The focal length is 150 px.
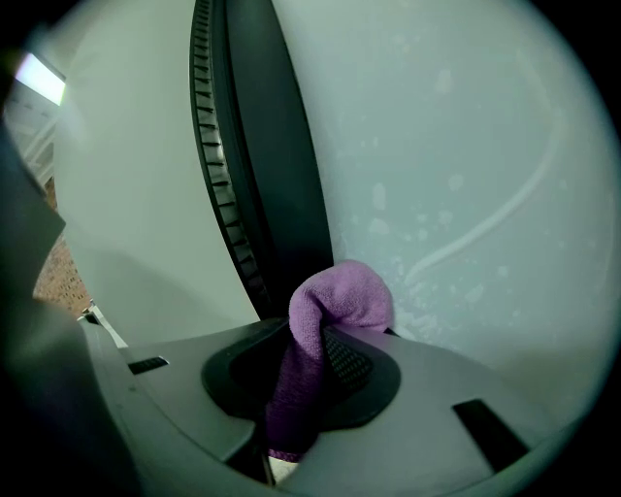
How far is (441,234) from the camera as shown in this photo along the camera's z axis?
67mm

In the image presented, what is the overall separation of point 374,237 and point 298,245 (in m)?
0.071

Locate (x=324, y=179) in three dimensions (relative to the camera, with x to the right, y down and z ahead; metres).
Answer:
(0.013, -0.067, 0.136)

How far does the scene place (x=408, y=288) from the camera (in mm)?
95

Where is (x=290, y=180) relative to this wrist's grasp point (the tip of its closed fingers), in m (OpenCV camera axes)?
(-0.012, -0.115, 0.021)

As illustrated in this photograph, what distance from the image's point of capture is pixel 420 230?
77 mm

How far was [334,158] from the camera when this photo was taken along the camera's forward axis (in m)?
0.118

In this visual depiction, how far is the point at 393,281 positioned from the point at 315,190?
108 millimetres

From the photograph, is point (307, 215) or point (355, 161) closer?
point (355, 161)

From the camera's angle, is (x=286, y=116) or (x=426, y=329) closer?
(x=426, y=329)

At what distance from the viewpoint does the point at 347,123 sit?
9.2 centimetres

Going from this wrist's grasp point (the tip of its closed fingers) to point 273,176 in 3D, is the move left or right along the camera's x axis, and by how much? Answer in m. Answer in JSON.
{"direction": "left", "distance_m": 0.028}

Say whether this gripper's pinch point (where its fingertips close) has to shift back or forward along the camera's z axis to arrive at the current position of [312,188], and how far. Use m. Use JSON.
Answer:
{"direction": "forward", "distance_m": 0.031}

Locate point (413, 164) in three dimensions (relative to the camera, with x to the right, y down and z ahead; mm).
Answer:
(58, -47, 67)

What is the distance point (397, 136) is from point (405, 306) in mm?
121

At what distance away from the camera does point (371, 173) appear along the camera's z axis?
94 millimetres

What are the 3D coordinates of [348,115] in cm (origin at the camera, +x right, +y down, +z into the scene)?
(2.8, -10.0, 8.8)

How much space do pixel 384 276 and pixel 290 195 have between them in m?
0.110

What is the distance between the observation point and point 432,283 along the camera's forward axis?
78 millimetres

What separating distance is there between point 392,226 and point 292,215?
0.292 feet

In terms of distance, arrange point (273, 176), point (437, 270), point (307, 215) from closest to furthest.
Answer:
point (437, 270)
point (273, 176)
point (307, 215)

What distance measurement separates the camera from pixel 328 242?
0.523ft

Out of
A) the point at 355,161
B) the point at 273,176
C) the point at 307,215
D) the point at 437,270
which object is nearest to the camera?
the point at 437,270

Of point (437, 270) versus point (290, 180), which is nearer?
point (437, 270)

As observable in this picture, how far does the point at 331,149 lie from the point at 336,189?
0.037m

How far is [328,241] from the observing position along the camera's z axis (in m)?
0.159

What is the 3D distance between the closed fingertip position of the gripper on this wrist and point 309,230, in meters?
0.080
